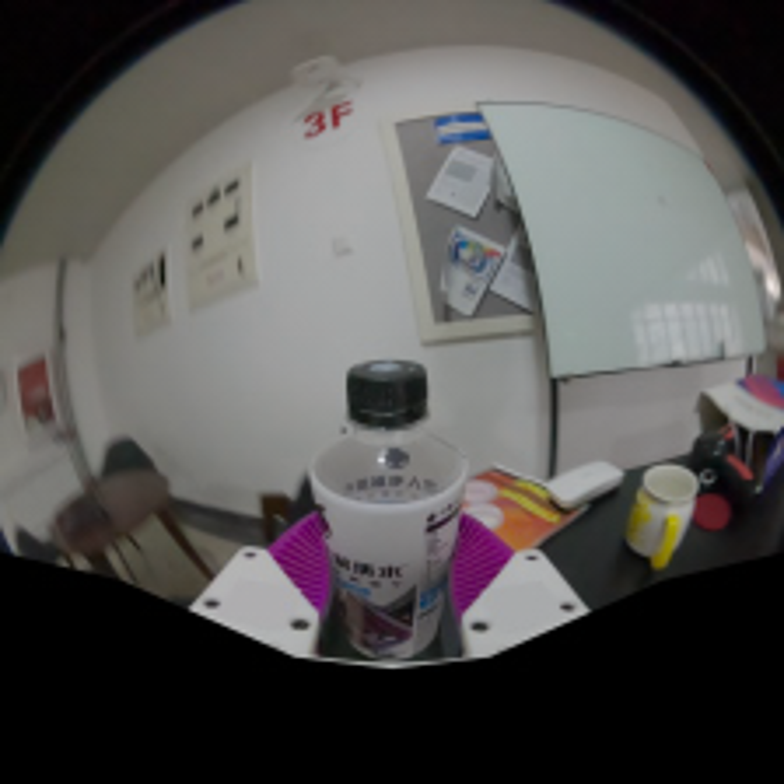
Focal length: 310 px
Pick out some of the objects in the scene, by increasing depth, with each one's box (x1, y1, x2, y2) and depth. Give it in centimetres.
- white eyeglass case: [546, 462, 623, 511]; 35.7 cm
- orange magazine: [462, 469, 588, 550]; 37.5 cm
- brown chair: [259, 494, 290, 546]; 90.1 cm
- white paper sheet: [427, 147, 494, 217]; 95.5 cm
- gray bulletin board: [382, 116, 536, 343]; 95.8 cm
- white paper sheet: [490, 231, 536, 312]; 101.2 cm
- white paper sheet: [441, 228, 504, 315]; 102.9 cm

